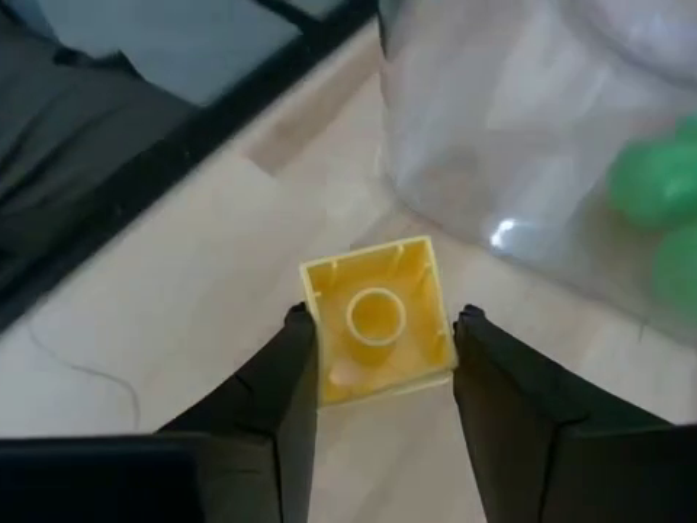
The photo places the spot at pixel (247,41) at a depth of 141 centimetres.
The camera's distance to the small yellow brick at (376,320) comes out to 10 centimetres.
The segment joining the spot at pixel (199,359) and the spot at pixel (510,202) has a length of 12 centimetres.
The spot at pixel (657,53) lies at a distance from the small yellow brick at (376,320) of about 19 centimetres.
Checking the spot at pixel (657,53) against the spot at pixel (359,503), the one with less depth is the spot at pixel (359,503).
